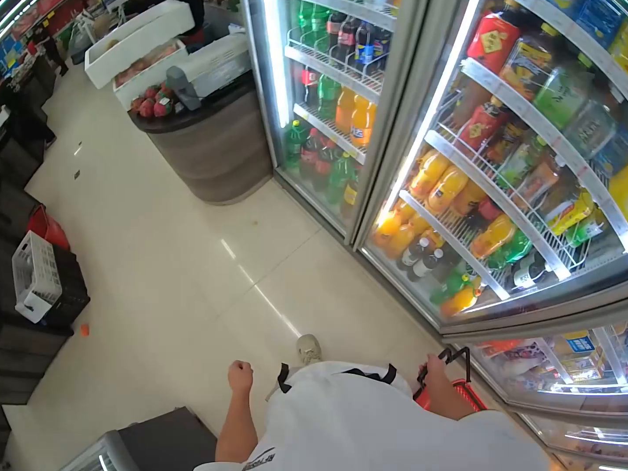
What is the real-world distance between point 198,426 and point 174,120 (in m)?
1.62

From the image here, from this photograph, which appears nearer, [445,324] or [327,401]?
[327,401]

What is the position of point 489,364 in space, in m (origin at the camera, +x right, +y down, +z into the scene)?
(0.950, 0.707, 1.114)

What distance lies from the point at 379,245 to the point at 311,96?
2.567ft

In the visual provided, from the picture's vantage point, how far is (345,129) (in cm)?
107.9

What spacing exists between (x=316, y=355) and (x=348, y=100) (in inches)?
47.42

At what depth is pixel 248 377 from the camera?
629 millimetres

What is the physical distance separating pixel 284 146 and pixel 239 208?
516mm

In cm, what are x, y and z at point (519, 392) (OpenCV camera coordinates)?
(105.2, 81.6, 90.3)

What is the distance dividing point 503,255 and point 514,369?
77.0cm

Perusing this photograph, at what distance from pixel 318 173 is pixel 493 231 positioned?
0.90 m

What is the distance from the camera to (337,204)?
1.40 meters

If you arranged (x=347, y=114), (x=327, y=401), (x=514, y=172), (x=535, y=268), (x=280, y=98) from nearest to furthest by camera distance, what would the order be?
(x=327, y=401) < (x=514, y=172) < (x=535, y=268) < (x=347, y=114) < (x=280, y=98)

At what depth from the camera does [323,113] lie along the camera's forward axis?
114.0 cm

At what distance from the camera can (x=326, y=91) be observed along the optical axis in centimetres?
102.5

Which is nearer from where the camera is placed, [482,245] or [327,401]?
[327,401]

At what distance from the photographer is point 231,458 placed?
36.6cm

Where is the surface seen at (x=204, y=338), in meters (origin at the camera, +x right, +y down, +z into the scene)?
(-0.629, 0.589, 1.371)

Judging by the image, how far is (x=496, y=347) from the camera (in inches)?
40.78

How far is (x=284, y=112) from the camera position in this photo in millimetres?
1213

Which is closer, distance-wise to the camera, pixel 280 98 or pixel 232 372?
pixel 232 372

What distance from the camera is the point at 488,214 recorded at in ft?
2.91

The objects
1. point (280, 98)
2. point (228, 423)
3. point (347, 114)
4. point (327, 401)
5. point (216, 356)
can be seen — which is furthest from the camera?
point (216, 356)
